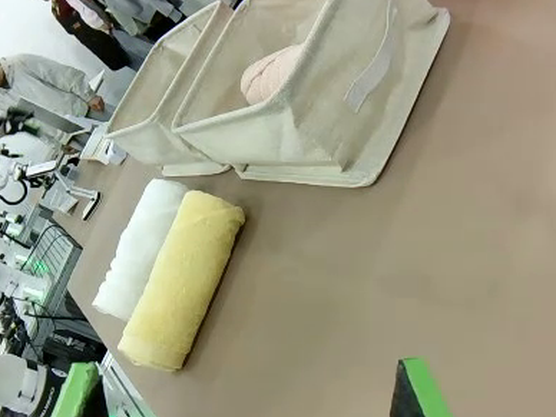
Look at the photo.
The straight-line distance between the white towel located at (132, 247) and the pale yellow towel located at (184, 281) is 160 millimetres.
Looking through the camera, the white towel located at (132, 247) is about 693 millimetres away.
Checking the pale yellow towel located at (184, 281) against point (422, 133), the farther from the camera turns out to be the pale yellow towel located at (184, 281).
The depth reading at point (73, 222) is 2310 millimetres.
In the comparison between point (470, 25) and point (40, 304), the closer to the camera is point (470, 25).
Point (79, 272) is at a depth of 1113 millimetres.
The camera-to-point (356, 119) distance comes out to 457 millimetres.
